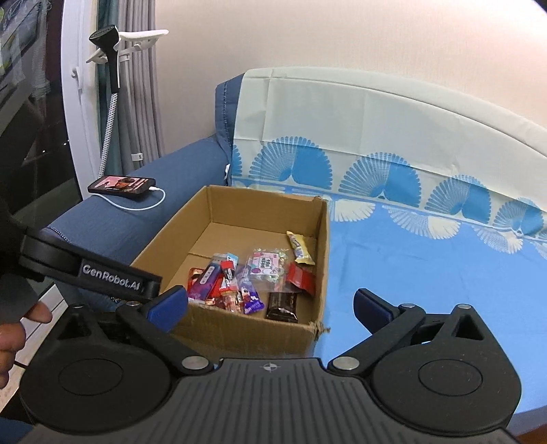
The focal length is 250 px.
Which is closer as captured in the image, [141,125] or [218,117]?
[218,117]

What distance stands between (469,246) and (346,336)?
500mm

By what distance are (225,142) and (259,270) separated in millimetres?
531

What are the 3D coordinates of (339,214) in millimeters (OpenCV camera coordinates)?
(199, -40, 728)

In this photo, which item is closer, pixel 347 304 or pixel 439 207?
pixel 347 304

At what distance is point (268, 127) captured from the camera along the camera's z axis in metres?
0.777

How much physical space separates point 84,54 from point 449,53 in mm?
1493

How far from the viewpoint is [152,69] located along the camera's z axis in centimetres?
91.3

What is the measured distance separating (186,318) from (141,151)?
3.150 ft

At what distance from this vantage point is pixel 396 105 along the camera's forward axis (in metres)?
0.647

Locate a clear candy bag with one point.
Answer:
[265,265]

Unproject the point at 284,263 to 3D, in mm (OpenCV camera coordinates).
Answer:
(25, 66, 486)

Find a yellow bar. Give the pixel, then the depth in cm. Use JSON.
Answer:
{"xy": [300, 252], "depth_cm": 50.9}

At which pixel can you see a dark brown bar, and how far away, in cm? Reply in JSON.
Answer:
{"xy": [282, 306], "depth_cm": 39.5}

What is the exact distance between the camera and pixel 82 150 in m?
0.923

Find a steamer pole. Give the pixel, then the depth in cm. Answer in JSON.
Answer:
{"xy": [109, 68], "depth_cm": 62.5}

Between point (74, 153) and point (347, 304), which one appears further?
point (74, 153)

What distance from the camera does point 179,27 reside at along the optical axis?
0.816m

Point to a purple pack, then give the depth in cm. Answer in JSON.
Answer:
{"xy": [205, 278], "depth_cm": 43.4}

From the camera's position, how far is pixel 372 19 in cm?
62.9

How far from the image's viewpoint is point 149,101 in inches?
37.79

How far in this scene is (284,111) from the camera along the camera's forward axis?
2.453ft

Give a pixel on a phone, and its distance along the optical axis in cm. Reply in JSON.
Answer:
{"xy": [121, 184], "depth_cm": 48.6}
